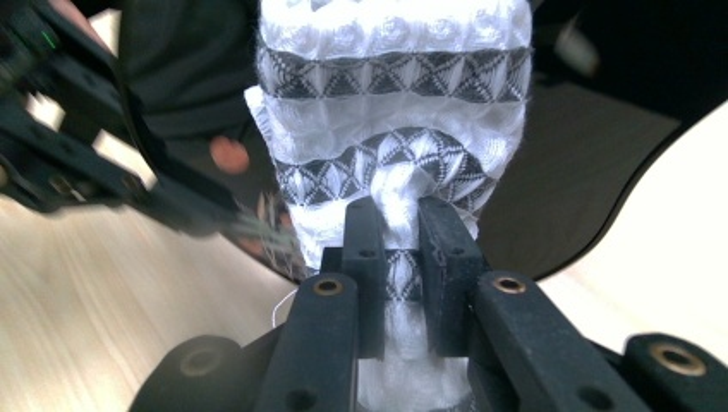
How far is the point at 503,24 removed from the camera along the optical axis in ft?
0.28

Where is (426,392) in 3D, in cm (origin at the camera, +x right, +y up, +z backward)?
(1.5, -4.4, -8.7)

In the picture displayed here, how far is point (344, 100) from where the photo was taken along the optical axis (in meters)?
0.09

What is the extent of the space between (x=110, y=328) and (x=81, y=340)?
0.057 feet

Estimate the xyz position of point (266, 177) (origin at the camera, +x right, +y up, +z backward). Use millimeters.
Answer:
(-40, 12, -156)

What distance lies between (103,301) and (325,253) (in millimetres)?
220

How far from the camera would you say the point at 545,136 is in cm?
13.2

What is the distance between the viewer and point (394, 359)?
89mm

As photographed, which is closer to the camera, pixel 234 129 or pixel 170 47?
pixel 170 47

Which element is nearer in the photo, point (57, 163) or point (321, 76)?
point (321, 76)

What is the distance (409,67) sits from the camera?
3.56 inches

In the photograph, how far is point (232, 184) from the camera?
16.3 cm

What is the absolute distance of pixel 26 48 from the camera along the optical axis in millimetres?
139

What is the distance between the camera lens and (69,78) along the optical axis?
5.93 inches

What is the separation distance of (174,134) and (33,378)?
187mm

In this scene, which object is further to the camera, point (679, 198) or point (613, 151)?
point (679, 198)

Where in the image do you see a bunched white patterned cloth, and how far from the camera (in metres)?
(395,110), 0.098 metres
